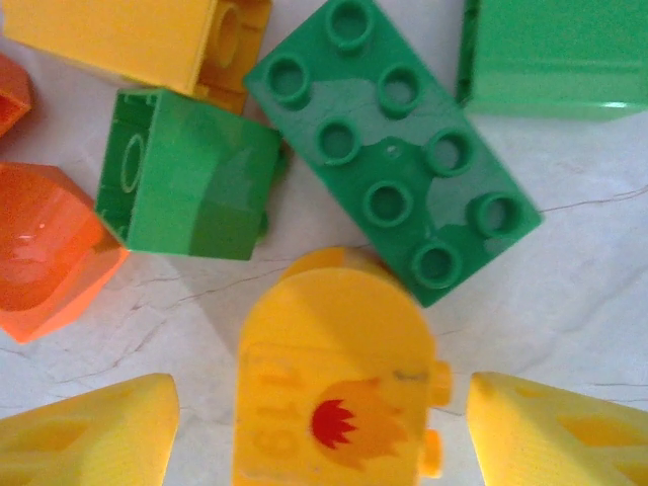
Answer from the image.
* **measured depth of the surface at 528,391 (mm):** 79
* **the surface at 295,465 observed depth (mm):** 75
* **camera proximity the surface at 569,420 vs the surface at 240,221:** surface at 569,420
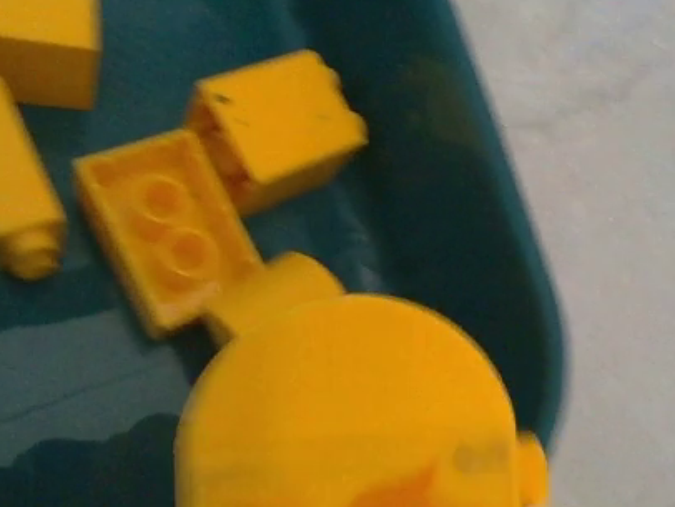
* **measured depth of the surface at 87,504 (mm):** 168
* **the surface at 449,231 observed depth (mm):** 192
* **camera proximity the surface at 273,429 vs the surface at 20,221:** surface at 273,429
